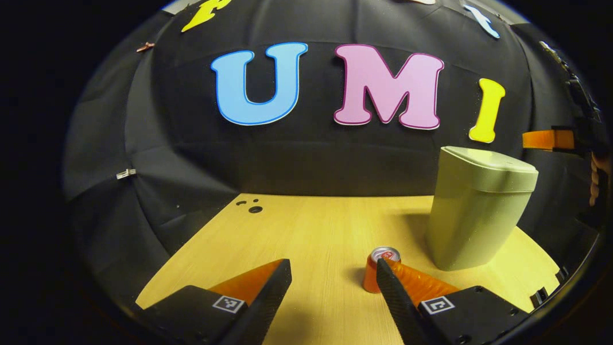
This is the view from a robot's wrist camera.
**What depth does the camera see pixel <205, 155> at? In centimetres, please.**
approx. 68.0 centimetres

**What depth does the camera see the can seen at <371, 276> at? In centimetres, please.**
approx. 25.8 centimetres

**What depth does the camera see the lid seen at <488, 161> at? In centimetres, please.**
approx. 18.4 centimetres

